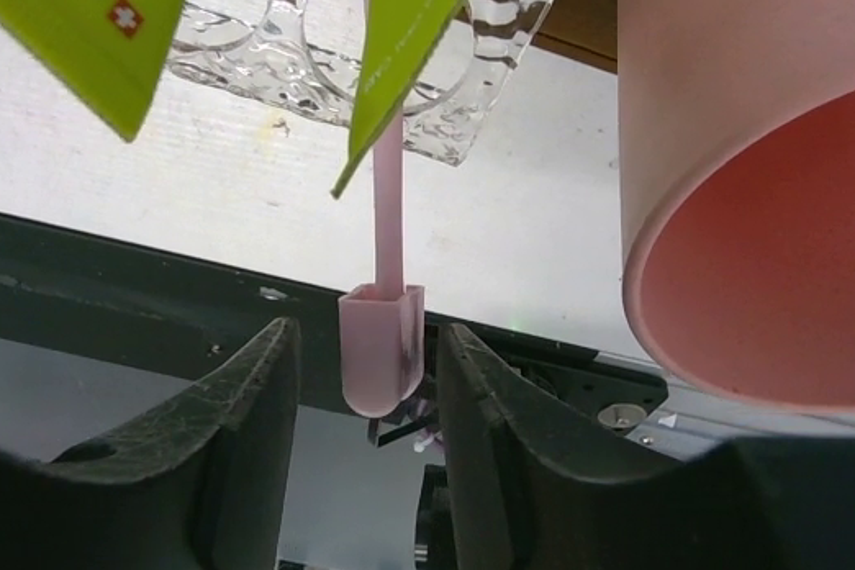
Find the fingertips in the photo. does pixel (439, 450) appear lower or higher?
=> Lower.
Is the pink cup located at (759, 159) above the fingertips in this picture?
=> Yes.
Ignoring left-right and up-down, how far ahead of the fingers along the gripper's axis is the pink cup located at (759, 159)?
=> 4.9 cm.
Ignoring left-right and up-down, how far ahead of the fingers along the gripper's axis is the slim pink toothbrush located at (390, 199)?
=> 1.5 cm.
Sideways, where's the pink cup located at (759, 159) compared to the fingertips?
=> Right 10.6 cm.
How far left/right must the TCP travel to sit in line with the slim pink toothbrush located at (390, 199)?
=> Right 0.6 cm.
